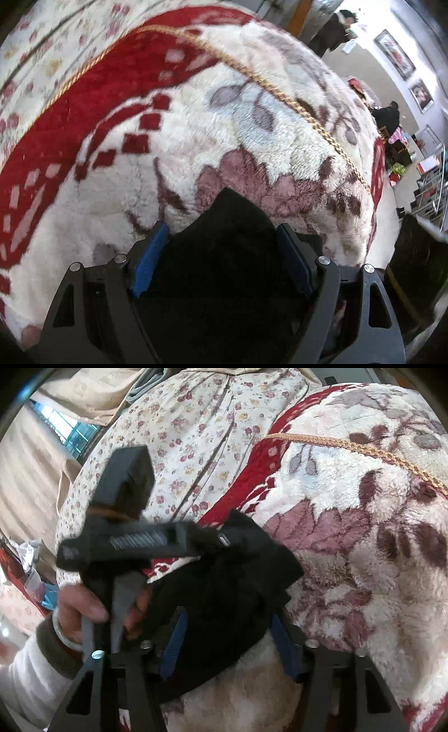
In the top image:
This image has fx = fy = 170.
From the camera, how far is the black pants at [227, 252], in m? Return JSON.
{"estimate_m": 0.113}
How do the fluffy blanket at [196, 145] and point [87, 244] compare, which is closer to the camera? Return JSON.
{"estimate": "point [87, 244]"}
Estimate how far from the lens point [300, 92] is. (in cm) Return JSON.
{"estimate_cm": 17.6}
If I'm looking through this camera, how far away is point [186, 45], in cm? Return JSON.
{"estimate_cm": 15.4}
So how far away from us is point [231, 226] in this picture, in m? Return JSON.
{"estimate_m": 0.121}
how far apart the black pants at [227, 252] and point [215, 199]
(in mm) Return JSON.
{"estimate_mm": 42}
